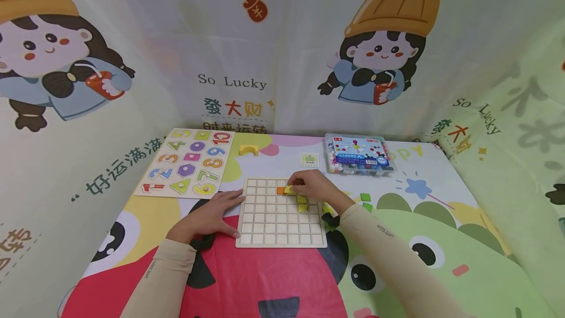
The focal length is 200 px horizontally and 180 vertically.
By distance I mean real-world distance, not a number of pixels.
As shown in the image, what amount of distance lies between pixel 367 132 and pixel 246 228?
590mm

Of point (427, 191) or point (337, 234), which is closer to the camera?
point (337, 234)

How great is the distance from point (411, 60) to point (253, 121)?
0.53 metres

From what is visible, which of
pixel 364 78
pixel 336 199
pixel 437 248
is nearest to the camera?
pixel 336 199

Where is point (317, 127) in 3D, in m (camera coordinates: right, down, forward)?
(0.129, -0.134, 0.782)

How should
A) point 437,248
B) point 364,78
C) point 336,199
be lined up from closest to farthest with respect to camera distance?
point 336,199 → point 437,248 → point 364,78

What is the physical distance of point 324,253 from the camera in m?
0.49

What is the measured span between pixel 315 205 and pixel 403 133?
1.629 feet

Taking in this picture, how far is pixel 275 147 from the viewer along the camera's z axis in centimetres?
70.7

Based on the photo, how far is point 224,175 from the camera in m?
0.61

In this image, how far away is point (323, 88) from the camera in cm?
64.6

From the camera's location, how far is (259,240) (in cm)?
49.6

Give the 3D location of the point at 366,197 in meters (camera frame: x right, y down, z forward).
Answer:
(0.241, 0.124, 0.593)

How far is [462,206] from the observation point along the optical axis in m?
0.59

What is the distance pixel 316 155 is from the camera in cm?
70.0

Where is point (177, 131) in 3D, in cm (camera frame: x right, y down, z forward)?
(-37.5, -10.7, 72.0)

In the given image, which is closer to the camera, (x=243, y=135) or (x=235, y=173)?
(x=235, y=173)

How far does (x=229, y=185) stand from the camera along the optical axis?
592 millimetres

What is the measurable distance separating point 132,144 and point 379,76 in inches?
33.54

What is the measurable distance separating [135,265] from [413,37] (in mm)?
879

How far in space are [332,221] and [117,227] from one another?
0.53m

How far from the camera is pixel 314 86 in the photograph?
64.3 centimetres

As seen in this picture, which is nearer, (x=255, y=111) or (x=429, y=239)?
(x=429, y=239)
